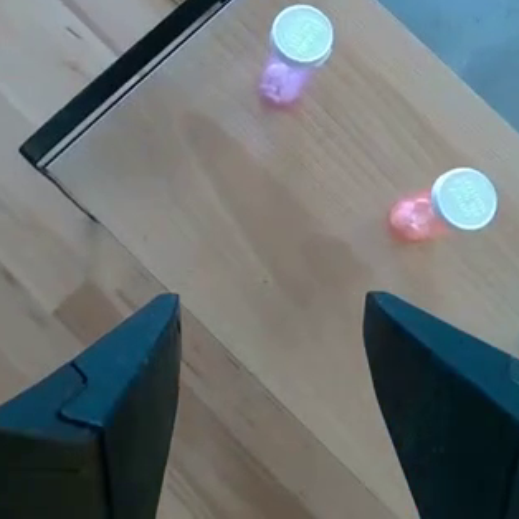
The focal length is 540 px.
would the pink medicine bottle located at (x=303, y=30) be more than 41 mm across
no
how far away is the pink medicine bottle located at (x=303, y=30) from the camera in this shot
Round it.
roughly 23 cm
